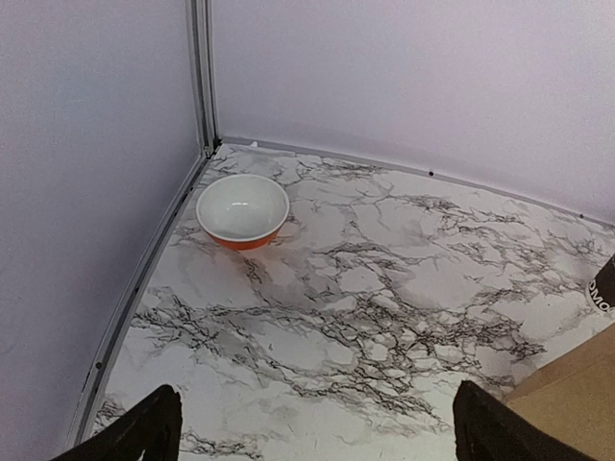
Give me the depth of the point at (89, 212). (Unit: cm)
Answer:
31.4
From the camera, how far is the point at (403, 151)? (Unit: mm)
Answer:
577
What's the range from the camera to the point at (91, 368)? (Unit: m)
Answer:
0.333
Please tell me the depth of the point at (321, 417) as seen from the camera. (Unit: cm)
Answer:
29.7
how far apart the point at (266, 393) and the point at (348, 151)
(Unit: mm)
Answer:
447
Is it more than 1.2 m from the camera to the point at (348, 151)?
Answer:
No.
